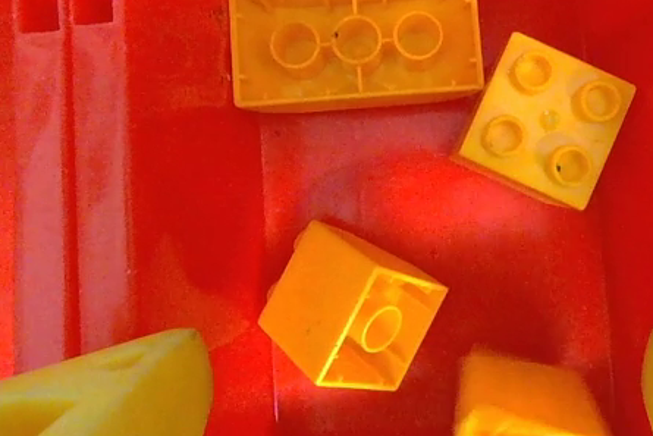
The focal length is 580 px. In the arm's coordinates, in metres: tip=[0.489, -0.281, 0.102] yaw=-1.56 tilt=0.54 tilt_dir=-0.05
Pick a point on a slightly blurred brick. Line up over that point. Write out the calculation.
Slightly blurred brick: pixel (531, 432)
Going straight down, the gripper lands at: (417, 302)
Offset right in the image ~ 0.024 m
Offset up in the image ~ -0.023 m
Image right, in the arm's axes = (cos(yaw), sin(yaw)) = (cos(-1.56), sin(-1.56)) = (0.011, -1.000)
Image up, in the arm's axes = (-sin(yaw), cos(yaw)) = (1.000, 0.011)
Move = offset right * image right + offset up * image up = 0.024 * (0.011, -1.000) + (-0.023) * (1.000, 0.011) = (-0.023, -0.024) m
Target = tip + move = (0.489, -0.281) + (-0.023, -0.024) = (0.466, -0.305) m
Distance to move = sqrt((-0.023)**2 + (-0.024)**2) = 0.033 m
Lined up to begin with (within 0.02 m)? 0.033 >= 0.02, so no
